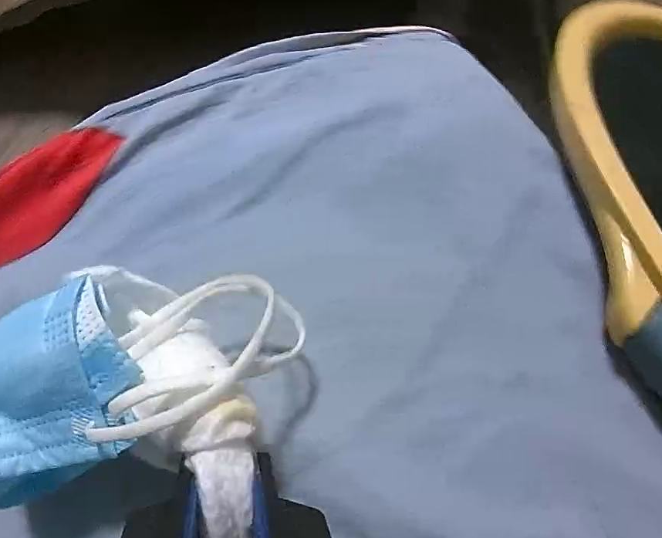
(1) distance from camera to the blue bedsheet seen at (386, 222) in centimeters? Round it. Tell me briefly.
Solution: Roughly 17 centimetres.
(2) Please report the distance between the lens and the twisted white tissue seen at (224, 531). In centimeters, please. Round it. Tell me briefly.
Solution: Approximately 10 centimetres.
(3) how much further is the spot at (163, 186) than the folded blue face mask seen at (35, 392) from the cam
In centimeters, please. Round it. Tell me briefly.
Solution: The gap is 9 centimetres.
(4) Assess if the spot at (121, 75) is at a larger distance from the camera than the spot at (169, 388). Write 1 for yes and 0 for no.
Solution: 1
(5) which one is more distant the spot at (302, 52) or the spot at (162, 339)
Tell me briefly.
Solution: Looks like the spot at (302, 52).
